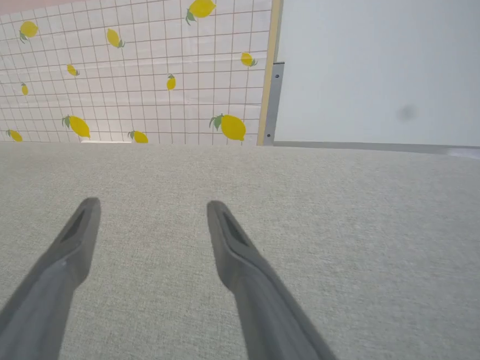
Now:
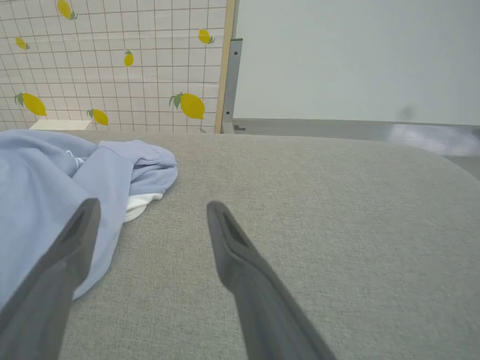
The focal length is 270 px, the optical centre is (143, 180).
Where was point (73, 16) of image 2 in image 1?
[121, 44]
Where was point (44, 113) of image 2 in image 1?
[87, 135]
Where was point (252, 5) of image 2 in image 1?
[294, 30]
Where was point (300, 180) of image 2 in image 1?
[366, 186]
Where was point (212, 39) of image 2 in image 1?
[254, 61]
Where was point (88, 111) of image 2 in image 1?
[129, 133]
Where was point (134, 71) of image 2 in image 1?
[176, 93]
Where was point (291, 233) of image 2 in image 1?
[363, 235]
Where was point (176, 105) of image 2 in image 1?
[217, 126]
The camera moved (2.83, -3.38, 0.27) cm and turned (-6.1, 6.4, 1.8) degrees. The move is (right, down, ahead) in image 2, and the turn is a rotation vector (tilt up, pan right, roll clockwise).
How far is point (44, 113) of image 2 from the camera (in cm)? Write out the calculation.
Same point in image 1: (87, 135)
Lens distortion: small
With the camera's turn undone = (87, 135) rotated by (6.1, -6.4, -1.8) degrees = (51, 105)
Disparity in y = 105 - 113 = -8 px, too small to triangulate
Depth by eye ≈ 104.6 cm
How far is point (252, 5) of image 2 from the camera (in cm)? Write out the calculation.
Same point in image 1: (294, 30)
Lens distortion: small
With the camera's turn undone = (294, 30) rotated by (6.1, -6.4, -1.8) degrees = (260, -5)
Disparity in y = -5 - 5 = -10 px
Pixels from centre = -5 - 180 = -185 px
Depth = (focal length * move down - pixels from centre * move ahead) / disparity = (270 * (-3.38) - (-185) * 0.27) / (-10) = (-912.6 - (-49.95)) / (-10) = -862.65 / (-10) = 86.3 cm
